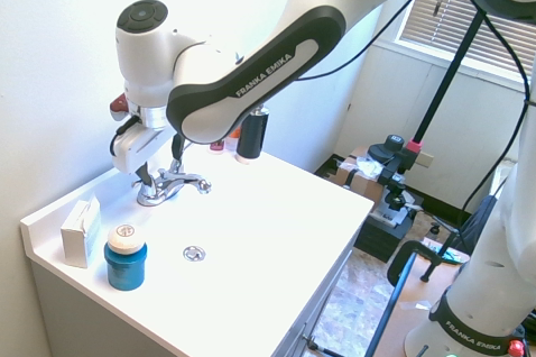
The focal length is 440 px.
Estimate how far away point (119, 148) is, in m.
0.717
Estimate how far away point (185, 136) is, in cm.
61.0
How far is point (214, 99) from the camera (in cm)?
56.3
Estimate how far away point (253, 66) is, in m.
0.530
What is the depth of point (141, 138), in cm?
73.1
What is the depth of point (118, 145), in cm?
71.4
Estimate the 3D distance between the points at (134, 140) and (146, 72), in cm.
12.8
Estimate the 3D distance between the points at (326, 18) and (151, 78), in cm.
25.7
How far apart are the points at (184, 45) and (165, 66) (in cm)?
3.9
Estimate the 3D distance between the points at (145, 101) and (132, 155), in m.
0.102
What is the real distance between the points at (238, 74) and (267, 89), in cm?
4.2
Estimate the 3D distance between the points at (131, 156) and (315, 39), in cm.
36.0
